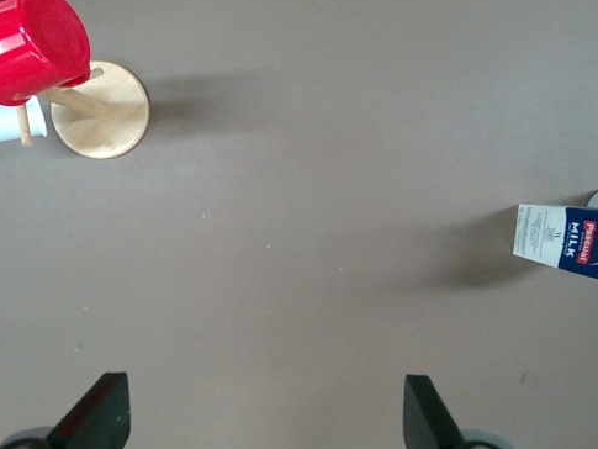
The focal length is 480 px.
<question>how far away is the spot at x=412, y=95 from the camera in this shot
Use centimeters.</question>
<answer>63.8 centimeters.</answer>
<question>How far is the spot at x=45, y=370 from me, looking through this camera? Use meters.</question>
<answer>0.657 meters.</answer>
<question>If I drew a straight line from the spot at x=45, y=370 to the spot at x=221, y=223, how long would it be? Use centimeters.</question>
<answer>32.1 centimeters.</answer>
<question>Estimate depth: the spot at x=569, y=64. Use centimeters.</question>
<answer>64.1 centimeters.</answer>
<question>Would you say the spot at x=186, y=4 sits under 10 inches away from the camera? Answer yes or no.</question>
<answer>No.</answer>
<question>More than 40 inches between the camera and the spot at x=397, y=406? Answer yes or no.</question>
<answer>No.</answer>
